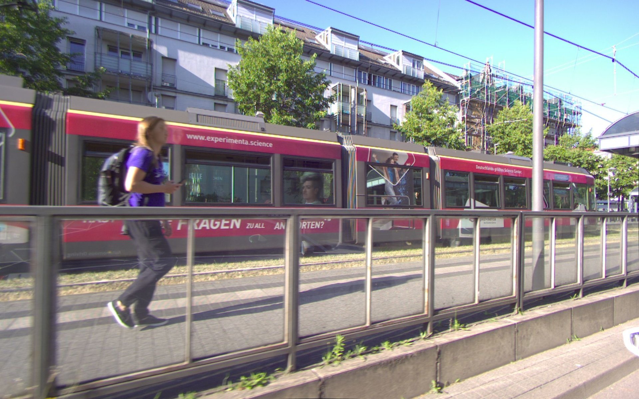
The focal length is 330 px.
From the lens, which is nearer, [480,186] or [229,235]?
[229,235]

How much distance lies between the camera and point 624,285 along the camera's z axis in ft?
13.9

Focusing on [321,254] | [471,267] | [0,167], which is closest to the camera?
[471,267]

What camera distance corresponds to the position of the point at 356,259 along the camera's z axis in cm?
771

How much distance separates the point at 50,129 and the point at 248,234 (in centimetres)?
418

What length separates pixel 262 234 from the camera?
7.89 meters

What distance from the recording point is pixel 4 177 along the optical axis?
18.4ft

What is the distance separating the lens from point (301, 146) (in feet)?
27.7

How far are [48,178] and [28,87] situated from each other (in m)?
1.68

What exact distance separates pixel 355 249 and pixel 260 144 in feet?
12.8

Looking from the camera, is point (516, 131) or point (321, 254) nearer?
point (321, 254)

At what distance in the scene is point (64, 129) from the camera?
6094 mm

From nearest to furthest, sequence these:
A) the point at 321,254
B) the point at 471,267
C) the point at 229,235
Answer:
1. the point at 471,267
2. the point at 229,235
3. the point at 321,254

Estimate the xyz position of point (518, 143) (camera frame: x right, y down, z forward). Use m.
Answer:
(21.57, -6.19, 35.93)

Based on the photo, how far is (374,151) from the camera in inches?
379

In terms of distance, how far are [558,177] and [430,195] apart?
27.8 feet

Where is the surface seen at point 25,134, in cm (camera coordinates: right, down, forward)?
(-523, -114, 579)

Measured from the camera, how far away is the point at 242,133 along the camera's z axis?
7.73m

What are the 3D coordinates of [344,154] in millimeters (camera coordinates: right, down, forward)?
(642, -1260, 9118)

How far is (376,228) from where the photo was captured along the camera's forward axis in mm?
9618

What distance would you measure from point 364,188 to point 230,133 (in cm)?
401

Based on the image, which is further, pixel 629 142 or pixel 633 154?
pixel 633 154

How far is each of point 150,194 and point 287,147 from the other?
5904 mm
